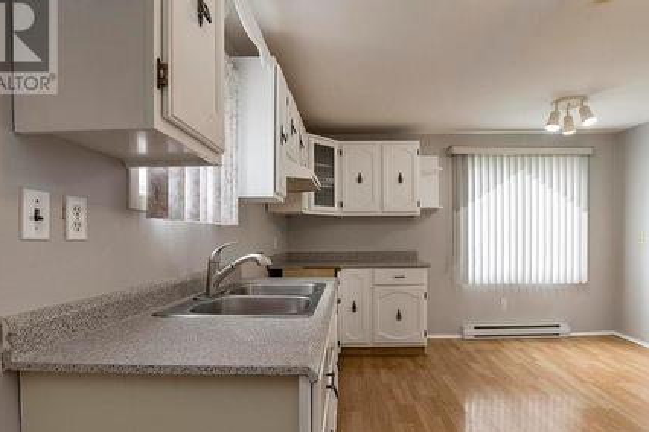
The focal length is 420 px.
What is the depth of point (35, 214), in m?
0.92
